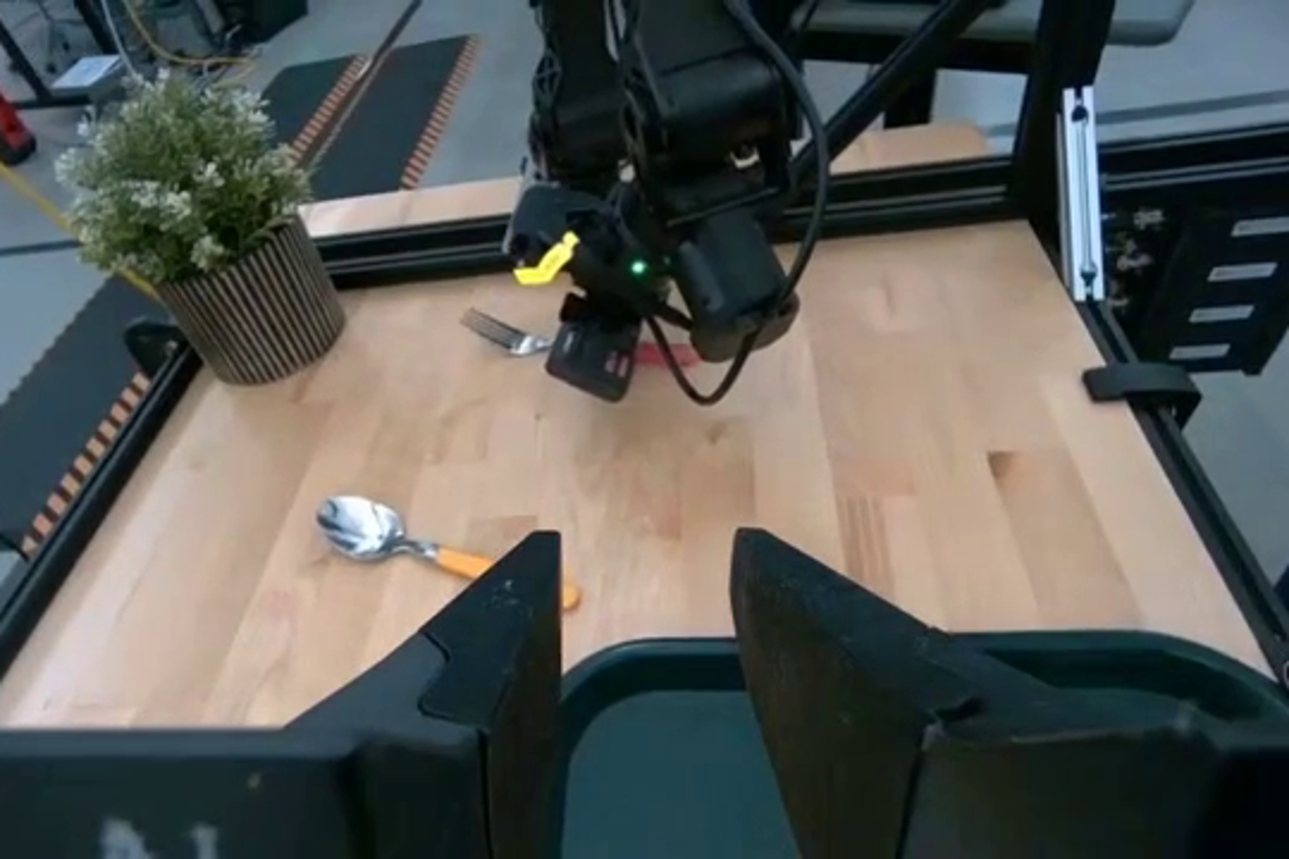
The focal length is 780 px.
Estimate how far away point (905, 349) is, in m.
0.55
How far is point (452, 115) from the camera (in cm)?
290.8
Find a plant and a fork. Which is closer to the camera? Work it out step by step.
Plant: pixel (184, 182), depth ≈ 54.3 cm
Fork: pixel (526, 344), depth ≈ 63.4 cm
Comparison: 54.3 < 63.4
Answer: plant
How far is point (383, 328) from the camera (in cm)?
69.1
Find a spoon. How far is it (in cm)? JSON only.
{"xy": [361, 523], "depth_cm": 50.8}
